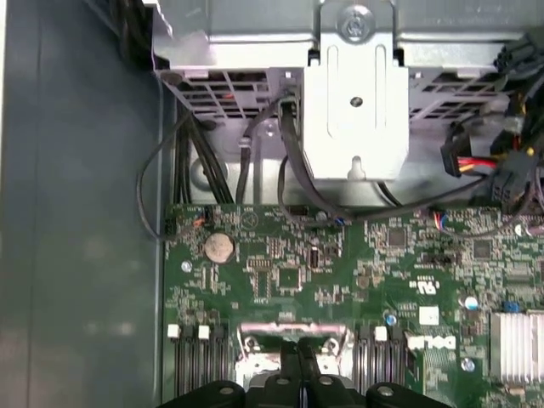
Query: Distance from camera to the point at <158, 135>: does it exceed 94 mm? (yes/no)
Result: yes
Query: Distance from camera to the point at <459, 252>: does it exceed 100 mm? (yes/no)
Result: yes
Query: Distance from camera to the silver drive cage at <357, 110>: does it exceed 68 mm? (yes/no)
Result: yes
